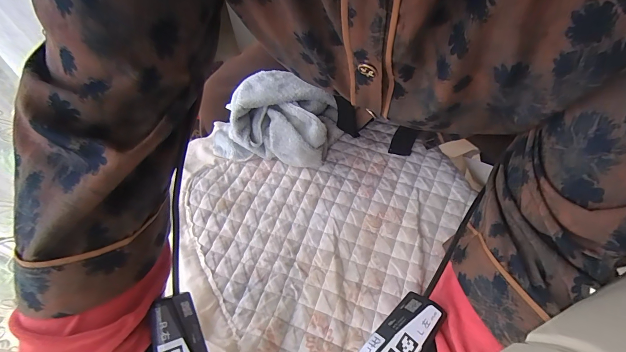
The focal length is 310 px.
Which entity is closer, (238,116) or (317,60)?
(317,60)

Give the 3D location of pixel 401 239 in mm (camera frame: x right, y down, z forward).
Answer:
(106, 76, 372)

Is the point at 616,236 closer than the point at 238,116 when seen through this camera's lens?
Yes

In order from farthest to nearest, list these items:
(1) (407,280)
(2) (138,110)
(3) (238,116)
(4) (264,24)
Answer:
(3) (238,116) → (1) (407,280) → (4) (264,24) → (2) (138,110)

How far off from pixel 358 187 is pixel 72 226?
313mm

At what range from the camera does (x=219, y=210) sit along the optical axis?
0.40 meters

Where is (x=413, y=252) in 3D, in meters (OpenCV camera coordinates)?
(0.115, 0.088, 0.357)

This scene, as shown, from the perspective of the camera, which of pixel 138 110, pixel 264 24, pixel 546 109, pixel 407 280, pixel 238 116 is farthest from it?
pixel 238 116

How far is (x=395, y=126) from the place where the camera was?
1.578 ft

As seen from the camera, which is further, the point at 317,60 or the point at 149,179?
the point at 317,60

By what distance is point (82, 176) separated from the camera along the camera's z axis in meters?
0.19

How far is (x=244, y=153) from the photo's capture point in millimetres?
465

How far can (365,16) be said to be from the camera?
183 mm

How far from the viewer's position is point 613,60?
137mm

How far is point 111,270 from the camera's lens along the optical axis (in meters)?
0.20

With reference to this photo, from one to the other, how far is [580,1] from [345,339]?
0.30 metres

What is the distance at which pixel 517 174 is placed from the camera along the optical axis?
0.23m

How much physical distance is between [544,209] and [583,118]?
62mm

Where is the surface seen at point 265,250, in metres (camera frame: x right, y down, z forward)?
(-0.056, 0.089, 0.371)

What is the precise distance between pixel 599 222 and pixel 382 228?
0.711 feet

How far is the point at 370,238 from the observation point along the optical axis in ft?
1.23

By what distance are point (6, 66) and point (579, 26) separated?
57.6 cm

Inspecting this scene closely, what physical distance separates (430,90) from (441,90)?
1.6 cm
